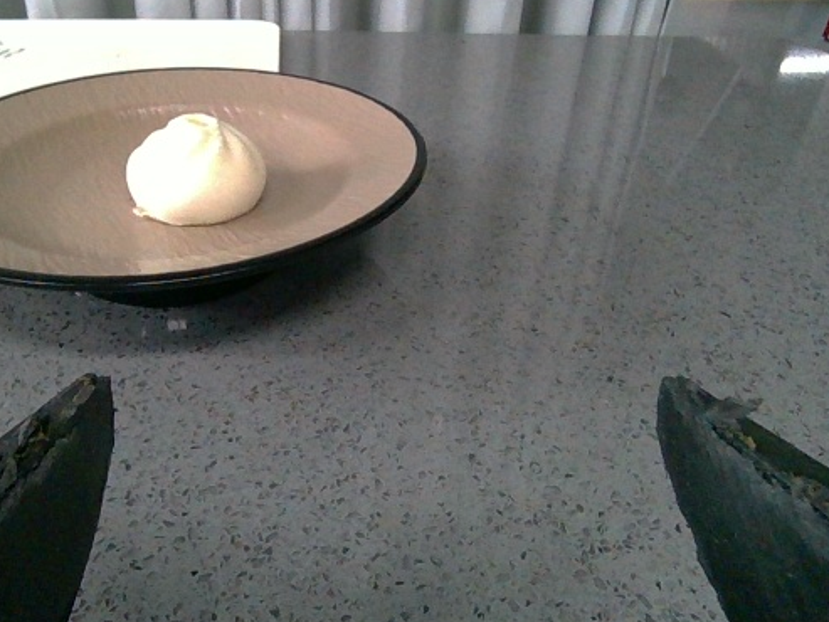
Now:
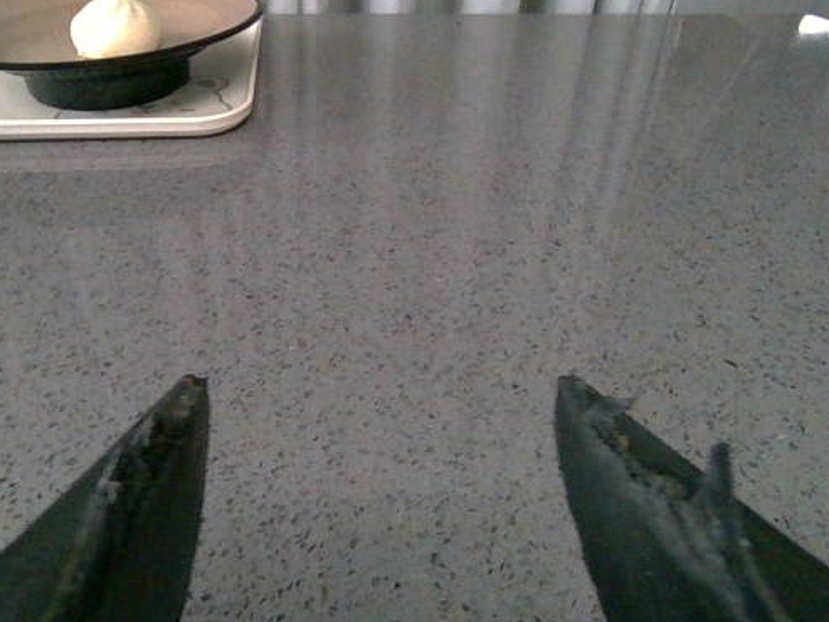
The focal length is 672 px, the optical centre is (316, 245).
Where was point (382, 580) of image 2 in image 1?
[428, 472]
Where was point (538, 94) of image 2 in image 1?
[541, 100]
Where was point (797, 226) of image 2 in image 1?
[782, 209]
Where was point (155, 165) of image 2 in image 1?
hidden
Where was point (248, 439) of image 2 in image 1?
[299, 366]
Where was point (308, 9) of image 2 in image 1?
[321, 23]
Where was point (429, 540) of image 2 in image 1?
[467, 443]
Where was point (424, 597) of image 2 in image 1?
[466, 484]
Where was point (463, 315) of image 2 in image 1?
[484, 274]
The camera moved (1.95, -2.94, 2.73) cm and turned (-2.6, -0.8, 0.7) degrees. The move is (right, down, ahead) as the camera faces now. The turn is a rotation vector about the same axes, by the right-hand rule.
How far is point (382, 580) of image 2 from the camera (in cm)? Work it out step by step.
In image 1: (428, 472)
Lens distortion: small
With the camera's turn undone = (428, 472) rotated by (2.6, 0.8, -0.7) degrees = (439, 438)
Parallax in y = 438 - 580 = -142 px
Pixels from centre = 438 - 245 = 193 px
Depth = (focal length * move down - pixels from centre * move ahead) / parallax = (672 * (-2.94) - 193 * 2.73) / (-142) = (-1975.68 - 526.89) / (-142) = -2502.57 / (-142) = 17.6 cm
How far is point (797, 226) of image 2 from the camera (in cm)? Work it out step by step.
In image 1: (782, 209)
Lens distortion: small
With the camera's turn undone = (782, 209) rotated by (2.6, 0.8, -0.7) degrees = (797, 172)
Parallax in y = 172 - 226 = -54 px
Pixels from centre = 172 - 245 = -73 px
Depth = (focal length * move down - pixels from centre * move ahead) / parallax = (672 * (-2.94) - (-73) * 2.73) / (-54) = (-1975.68 - (-199.29)) / (-54) = -1776.39 / (-54) = 32.9 cm
